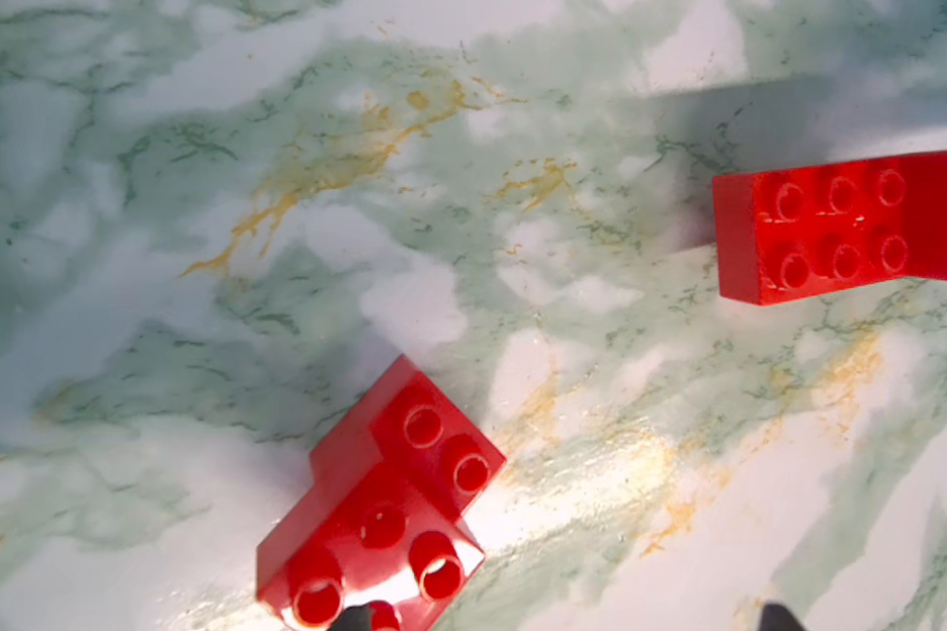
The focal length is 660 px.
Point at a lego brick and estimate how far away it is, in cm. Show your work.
Location: (807, 225)
Opposite edges: (718, 243), (902, 222)
Apparent size = √((902 − 718)² + (243 − 222)²) = 185 px
Physical size ≈ 4.9 cm
Depth = focal length × physical size / apparent size = 660 × 4.9 / 185 = 17.5 cm
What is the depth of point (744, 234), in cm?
17.1
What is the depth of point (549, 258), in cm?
18.2
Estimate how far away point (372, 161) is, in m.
0.161
